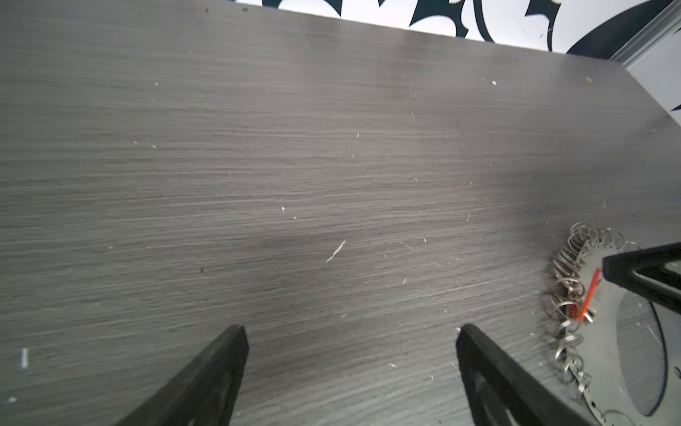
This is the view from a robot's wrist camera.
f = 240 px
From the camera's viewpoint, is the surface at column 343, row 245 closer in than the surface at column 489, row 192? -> yes
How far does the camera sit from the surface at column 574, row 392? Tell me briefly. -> I'd estimate 18.6 cm.
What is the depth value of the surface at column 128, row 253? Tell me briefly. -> Its depth is about 16.5 cm.
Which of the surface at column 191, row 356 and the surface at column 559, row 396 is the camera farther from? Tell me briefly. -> The surface at column 559, row 396 is the more distant one.
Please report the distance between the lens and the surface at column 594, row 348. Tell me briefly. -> I'd say 20.7 cm.
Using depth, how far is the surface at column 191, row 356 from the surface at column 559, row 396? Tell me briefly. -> That's roughly 26.7 cm.
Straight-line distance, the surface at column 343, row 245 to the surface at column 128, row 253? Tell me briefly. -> Looks like 15.4 cm.
